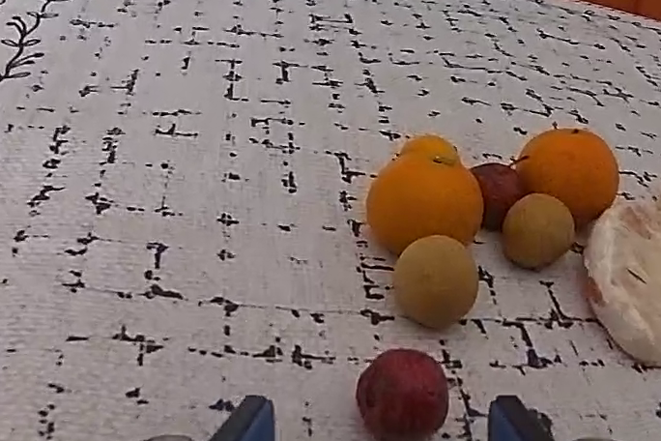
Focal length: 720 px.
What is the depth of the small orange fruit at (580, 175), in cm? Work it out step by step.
Actual size ≈ 4.1 cm
Endpoints: (528, 142), (614, 197)
Apparent size = sqrt((614 - 528)^2 + (197 - 142)^2) = 102 px
Distance = focal length * actual size / apparent size = 720 * 4.1 / 102 = 28.9 cm
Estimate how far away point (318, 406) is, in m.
0.186
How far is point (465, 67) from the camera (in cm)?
37.9
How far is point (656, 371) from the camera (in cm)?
22.5
